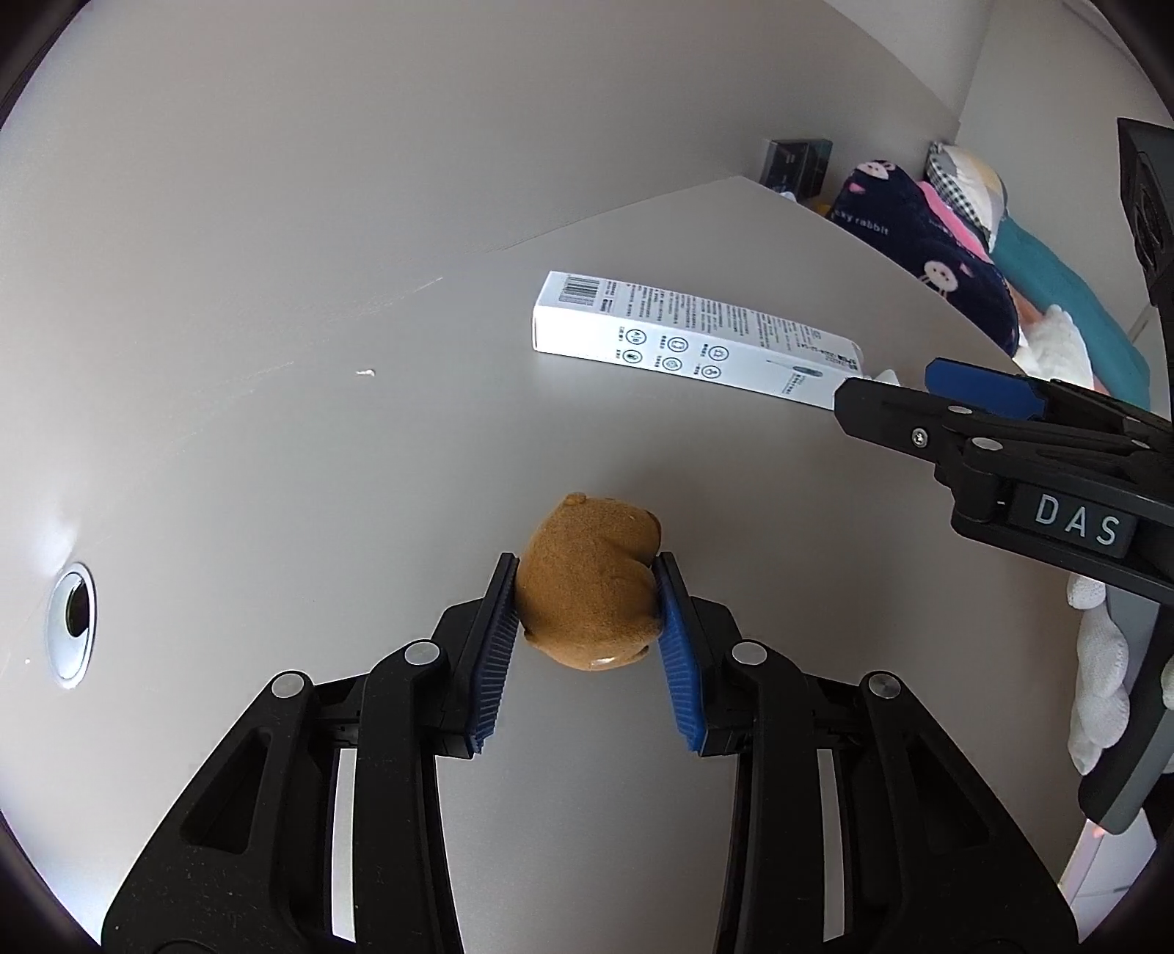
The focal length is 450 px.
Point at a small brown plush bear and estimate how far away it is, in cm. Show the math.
Position in the image: (585, 591)
Edges: (516, 581), (654, 581)
Size in pixels = 654 − 516 = 138 px
Actual size ≈ 3.2 cm
Distance = focal length × actual size ÷ size in pixels = 450 × 3.2 ÷ 138 = 10.4 cm
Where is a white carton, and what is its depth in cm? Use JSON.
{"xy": [585, 316], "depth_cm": 16.9}
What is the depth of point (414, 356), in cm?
18.4
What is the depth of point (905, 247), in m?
0.390
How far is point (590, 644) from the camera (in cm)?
9.2
